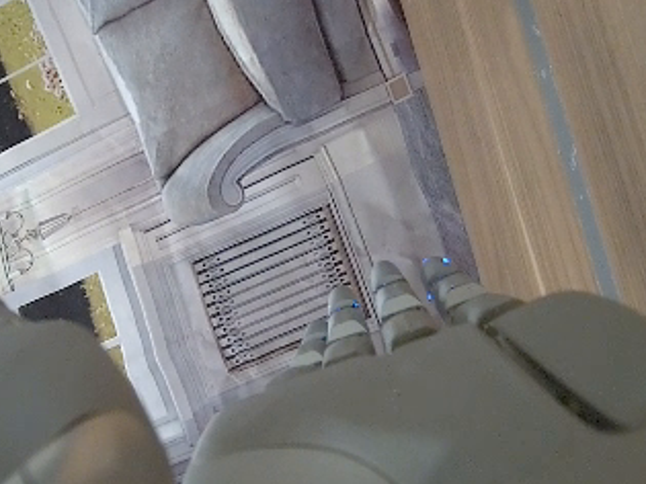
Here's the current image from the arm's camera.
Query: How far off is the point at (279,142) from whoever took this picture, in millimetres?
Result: It's 567 millimetres away.
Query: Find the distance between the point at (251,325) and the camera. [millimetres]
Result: It's roughly 559 millimetres from the lens.
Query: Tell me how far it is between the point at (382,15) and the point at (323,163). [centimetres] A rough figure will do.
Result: The distance is about 18 centimetres.
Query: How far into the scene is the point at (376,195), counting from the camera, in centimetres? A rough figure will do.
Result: Looks like 57 centimetres.
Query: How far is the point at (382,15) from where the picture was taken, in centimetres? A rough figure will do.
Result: About 57 centimetres from the camera.
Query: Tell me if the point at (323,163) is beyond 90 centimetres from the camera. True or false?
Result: false
